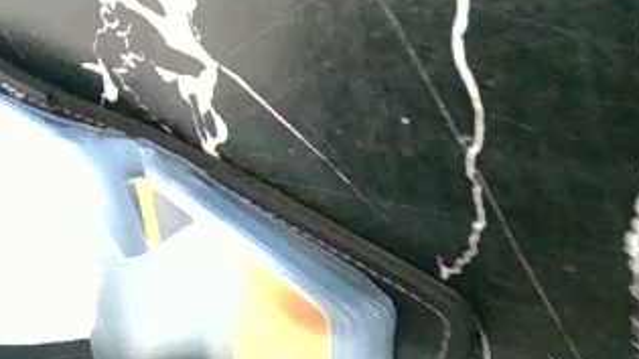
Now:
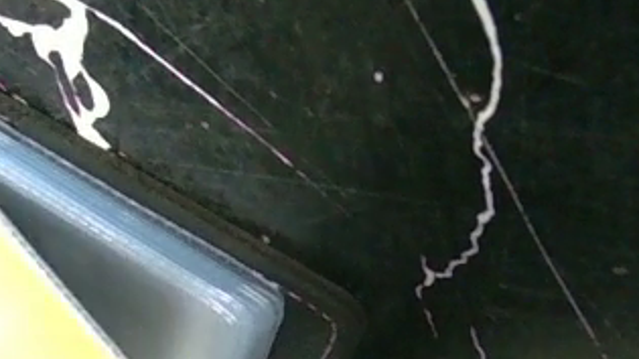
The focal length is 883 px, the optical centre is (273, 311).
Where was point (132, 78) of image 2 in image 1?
[244, 115]
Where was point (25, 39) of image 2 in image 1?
[173, 84]
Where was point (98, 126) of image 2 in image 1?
[218, 149]
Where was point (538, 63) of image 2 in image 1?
[505, 115]
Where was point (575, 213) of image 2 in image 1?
[537, 224]
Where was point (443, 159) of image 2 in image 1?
[449, 181]
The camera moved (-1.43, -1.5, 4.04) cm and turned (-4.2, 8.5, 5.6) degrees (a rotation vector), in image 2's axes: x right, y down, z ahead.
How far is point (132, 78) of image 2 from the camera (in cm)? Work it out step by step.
Match in image 1: (244, 115)
Lens distortion: small
Without the rotation = (244, 115) rotated by (4.2, -8.5, -5.6) degrees = (86, 52)
Parallax in x = 86 - 132 = -46 px
Pixels from centre = 86 - 273 = -187 px
Depth = (focal length · move right - pixels from centre · move ahead) / parallax = (883 · (-1.43) - (-187) · 4.04) / (-46) = (-1262.69 - (-755.48)) / (-46) = -507.21 / (-46) = 11.0 cm
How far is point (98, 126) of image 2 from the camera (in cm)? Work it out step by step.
Match in image 1: (218, 149)
Lens distortion: small
Without the rotation = (218, 149) rotated by (4.2, -8.5, -5.6) degrees = (63, 90)
Parallax in y = 90 - 126 = -36 px
Pixels from centre = 90 - 311 = -221 px
Depth = (focal length · move down - pixels from centre · move ahead) / parallax = (883 · (-1.5) - (-221) · 4.04) / (-36) = (-1324.5 - (-892.84)) / (-36) = -431.66 / (-36) = 12.0 cm
